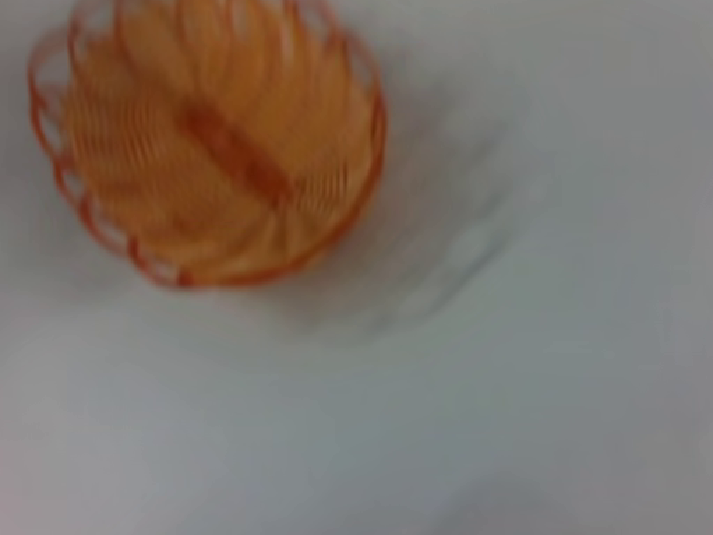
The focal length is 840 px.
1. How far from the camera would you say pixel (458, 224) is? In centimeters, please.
32.7
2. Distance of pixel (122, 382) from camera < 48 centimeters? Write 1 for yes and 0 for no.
1
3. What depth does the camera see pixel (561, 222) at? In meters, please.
0.314
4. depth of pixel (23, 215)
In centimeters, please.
40.4
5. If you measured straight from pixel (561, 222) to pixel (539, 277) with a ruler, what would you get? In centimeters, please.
2.3
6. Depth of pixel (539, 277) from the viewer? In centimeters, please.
30.8
